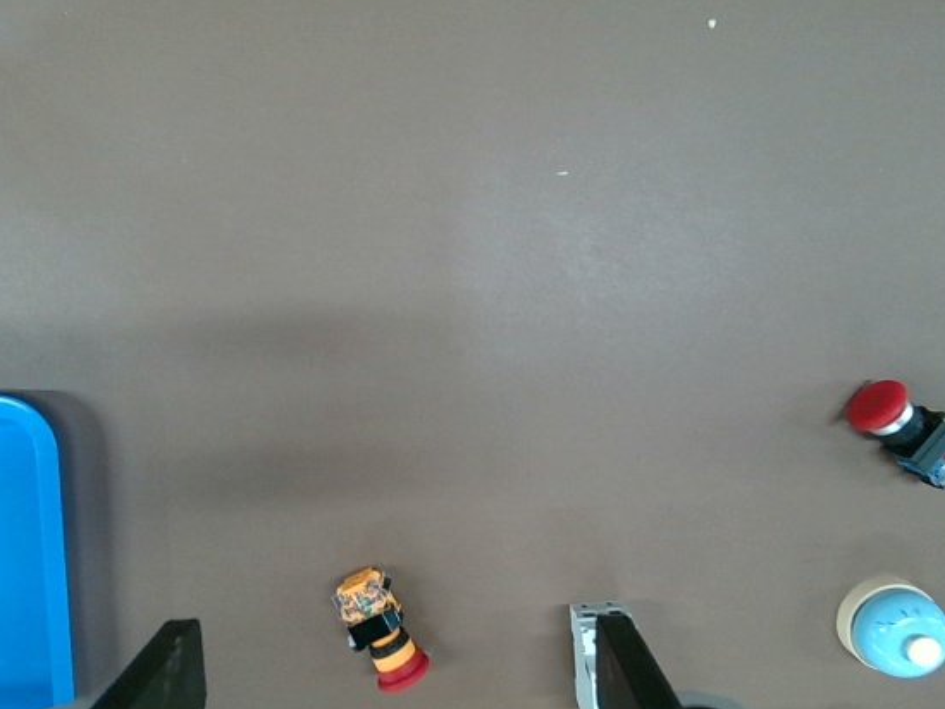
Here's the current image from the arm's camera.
How big is the gap between the gripper tips and the red-capped button at pixel (918, 432)? -> Distance from the fingertips to the red-capped button at pixel (918, 432): 40.6 cm.
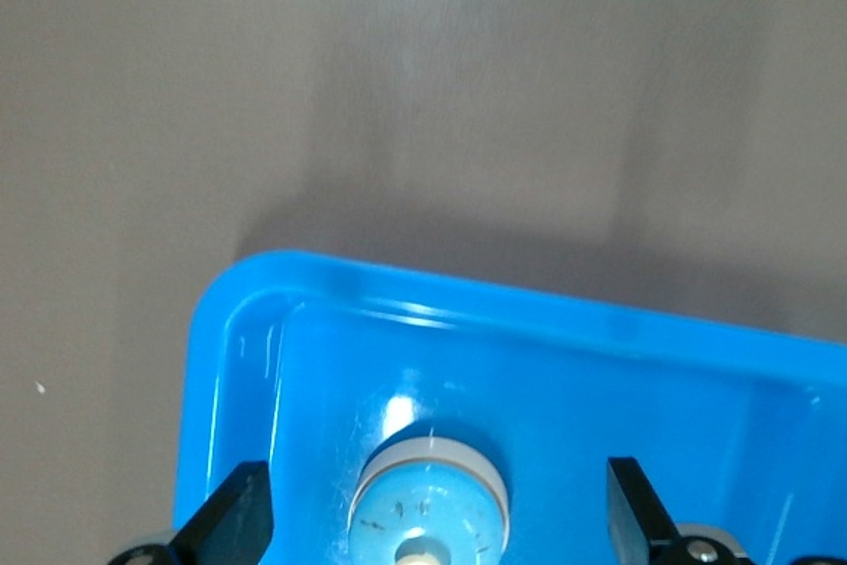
How big is the gap between the gripper tips and the bell at pixel (427, 531)? -> Distance from the fingertips to the bell at pixel (427, 531): 5.2 cm.
